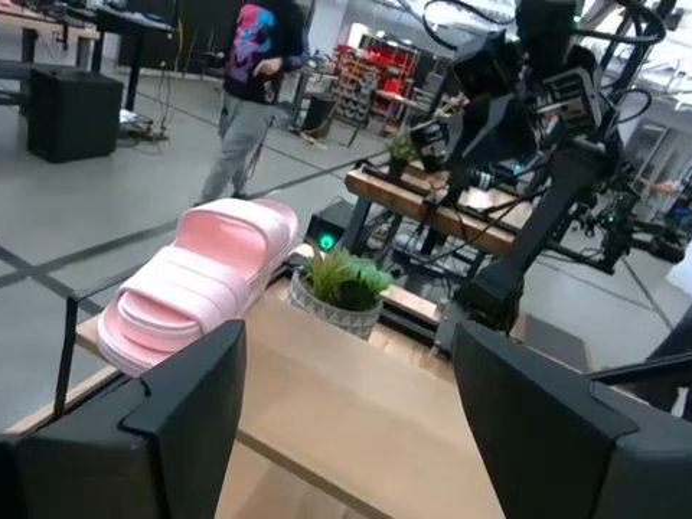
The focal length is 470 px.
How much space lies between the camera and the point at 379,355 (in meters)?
0.49

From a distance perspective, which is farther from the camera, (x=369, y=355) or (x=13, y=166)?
(x=13, y=166)

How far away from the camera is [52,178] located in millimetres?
2799

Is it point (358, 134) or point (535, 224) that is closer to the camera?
point (535, 224)

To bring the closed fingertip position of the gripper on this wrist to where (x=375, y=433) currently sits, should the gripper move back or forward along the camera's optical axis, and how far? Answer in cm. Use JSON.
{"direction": "forward", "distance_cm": 27.7}

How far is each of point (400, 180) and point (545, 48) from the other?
1649mm

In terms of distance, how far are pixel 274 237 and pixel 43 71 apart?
125.69 inches

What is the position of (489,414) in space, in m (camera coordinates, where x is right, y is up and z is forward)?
(0.027, -0.029, 0.090)

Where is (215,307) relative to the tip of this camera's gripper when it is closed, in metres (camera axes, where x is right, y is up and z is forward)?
(-0.112, -0.020, 0.271)

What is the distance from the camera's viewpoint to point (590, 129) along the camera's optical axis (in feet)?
1.54

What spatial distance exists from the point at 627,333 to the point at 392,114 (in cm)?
318.9

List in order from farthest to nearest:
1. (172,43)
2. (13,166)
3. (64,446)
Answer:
(172,43), (13,166), (64,446)

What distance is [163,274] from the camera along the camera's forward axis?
1.290ft

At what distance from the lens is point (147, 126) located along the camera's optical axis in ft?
12.86

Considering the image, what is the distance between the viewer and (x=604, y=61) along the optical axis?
482mm

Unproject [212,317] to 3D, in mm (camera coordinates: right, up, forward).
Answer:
(-109, -48, 374)

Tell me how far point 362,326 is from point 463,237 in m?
1.32

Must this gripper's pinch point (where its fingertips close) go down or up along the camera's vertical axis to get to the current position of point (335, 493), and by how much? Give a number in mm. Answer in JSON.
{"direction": "down", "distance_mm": 146}

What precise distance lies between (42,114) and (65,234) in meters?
1.13

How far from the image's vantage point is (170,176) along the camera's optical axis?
3488 mm

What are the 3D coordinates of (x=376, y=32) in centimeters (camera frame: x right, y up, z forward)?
(31.7, 237.4, 491.8)

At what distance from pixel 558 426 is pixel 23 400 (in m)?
1.73

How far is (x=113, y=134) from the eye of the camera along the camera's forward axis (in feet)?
10.79

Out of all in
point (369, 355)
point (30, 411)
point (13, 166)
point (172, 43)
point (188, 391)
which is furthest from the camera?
point (172, 43)

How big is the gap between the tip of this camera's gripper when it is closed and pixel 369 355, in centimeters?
38.7

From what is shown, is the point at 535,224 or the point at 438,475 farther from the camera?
the point at 535,224

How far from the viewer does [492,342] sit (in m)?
0.09
